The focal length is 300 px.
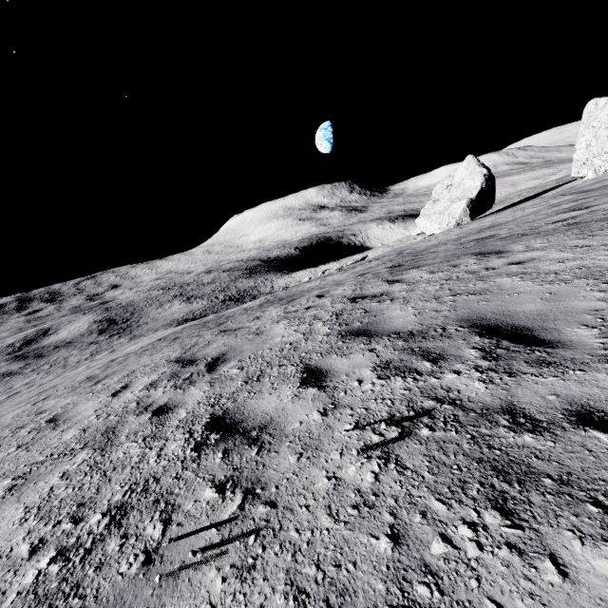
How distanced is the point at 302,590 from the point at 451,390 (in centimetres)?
162

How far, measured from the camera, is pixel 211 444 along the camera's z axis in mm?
2633

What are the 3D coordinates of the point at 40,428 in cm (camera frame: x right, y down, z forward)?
(-415, 197, 479)

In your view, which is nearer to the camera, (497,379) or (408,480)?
(408,480)

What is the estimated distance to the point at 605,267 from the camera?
3.71 m

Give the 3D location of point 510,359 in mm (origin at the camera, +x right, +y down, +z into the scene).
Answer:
(1679, 452, 2471)

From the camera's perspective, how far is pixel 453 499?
58.6 inches

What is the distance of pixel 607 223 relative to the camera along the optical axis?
5.36 metres

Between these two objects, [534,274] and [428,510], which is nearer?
[428,510]

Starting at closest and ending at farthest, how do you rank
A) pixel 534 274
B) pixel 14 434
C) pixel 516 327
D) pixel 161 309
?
pixel 516 327 → pixel 534 274 → pixel 14 434 → pixel 161 309

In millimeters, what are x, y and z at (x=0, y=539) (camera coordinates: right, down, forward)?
(-2268, 1757, 2271)

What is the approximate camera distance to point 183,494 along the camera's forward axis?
2115 millimetres

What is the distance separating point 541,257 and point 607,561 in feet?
16.2

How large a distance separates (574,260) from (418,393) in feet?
12.0

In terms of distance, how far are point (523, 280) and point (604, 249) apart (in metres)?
1.28

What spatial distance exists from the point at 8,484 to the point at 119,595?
274 cm

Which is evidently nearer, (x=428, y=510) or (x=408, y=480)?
(x=428, y=510)

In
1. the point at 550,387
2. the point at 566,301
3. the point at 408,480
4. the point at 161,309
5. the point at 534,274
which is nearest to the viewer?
the point at 408,480

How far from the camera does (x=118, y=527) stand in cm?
199

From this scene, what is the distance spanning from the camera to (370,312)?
5.03 metres

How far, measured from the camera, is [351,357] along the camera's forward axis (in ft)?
11.5

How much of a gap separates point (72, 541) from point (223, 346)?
4.38 m

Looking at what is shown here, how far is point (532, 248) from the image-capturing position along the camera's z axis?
552 centimetres
